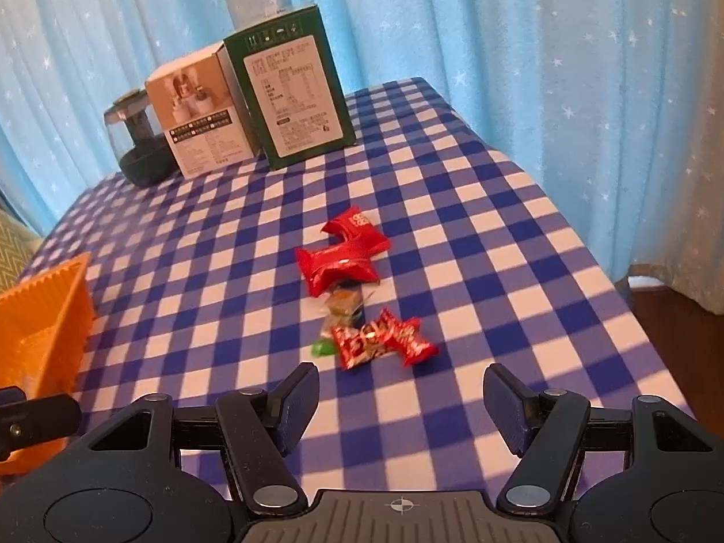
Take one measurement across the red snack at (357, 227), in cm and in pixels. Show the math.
True size ≈ 5.8 cm
Edges: (336, 217), (390, 244)
Size in pixels = √((390 - 336)² + (244 - 217)²) = 60 px
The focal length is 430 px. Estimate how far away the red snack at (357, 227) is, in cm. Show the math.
Depth = focal length × true size / size in pixels = 430 × 5.8 / 60 = 41.6 cm
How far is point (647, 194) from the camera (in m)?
0.97
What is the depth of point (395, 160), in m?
0.52
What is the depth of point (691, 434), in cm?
6.7
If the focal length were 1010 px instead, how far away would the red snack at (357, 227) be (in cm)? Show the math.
Depth = focal length × true size / size in pixels = 1010 × 5.8 / 60 = 97.6 cm
